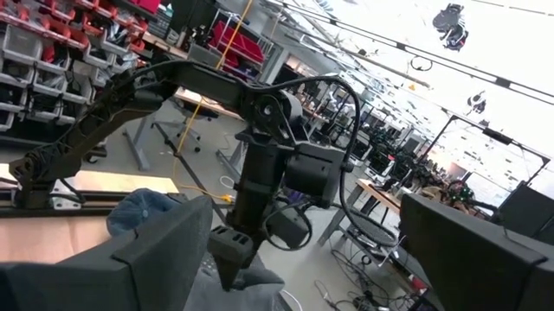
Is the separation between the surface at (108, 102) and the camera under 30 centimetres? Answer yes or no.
no
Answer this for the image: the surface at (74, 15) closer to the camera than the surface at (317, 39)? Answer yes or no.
yes
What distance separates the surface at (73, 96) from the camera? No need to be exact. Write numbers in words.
one hundred ninety-four centimetres
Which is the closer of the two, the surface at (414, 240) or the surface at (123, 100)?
the surface at (414, 240)
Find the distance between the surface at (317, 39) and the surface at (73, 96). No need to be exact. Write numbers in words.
four hundred nineteen centimetres
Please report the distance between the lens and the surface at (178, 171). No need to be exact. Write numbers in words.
two hundred seventy-seven centimetres
